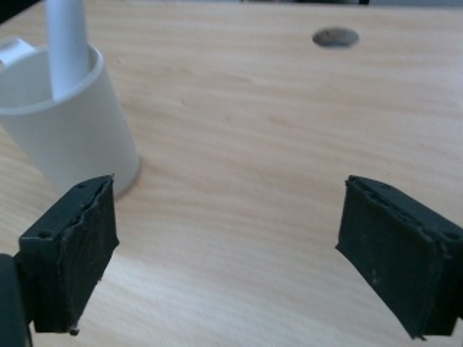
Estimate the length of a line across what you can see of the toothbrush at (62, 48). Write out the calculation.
Real size ≈ 2.5 cm
Edges: (48, 50), (88, 47)
Size in the image = sqrt((88 - 48)^2 + (50 - 47)^2) = 40 px
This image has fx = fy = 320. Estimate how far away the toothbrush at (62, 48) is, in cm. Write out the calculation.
Distance from the camera = focal length * real size / size in the image = 320 * 2.5 / 40 = 20.0 cm
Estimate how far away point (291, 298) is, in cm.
17.7
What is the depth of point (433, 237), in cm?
6.4
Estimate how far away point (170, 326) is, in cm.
17.8
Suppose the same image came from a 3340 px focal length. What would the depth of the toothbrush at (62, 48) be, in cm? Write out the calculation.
Distance from the camera = focal length * real size / size in the image = 3340 * 2.5 / 40 = 208.8 cm
